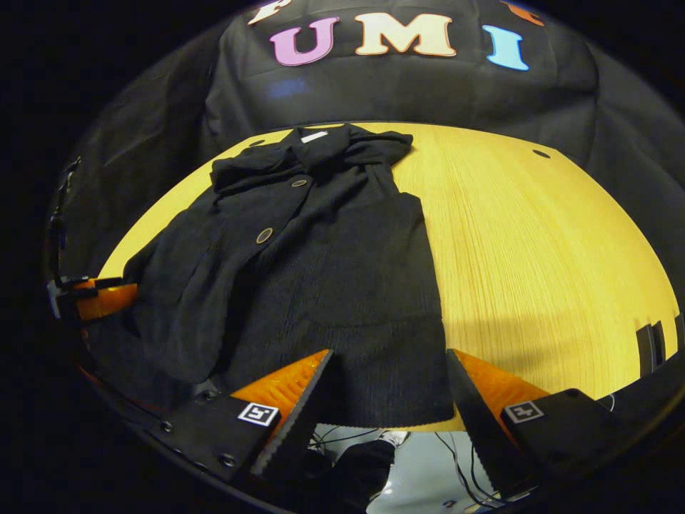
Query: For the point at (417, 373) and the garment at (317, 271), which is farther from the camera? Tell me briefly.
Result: Farther: the garment at (317, 271)
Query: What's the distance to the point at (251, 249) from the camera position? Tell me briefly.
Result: About 22.2 centimeters.
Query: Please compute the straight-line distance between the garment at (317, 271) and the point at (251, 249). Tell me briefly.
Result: I get 7.4 centimeters.
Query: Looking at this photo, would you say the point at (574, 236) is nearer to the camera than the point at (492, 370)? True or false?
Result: False.
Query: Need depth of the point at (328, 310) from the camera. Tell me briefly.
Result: Maybe 17.5 centimeters.
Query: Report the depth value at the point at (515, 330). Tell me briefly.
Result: The depth is 13.5 centimeters.
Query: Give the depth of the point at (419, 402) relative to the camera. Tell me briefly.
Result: 11.2 centimeters from the camera.
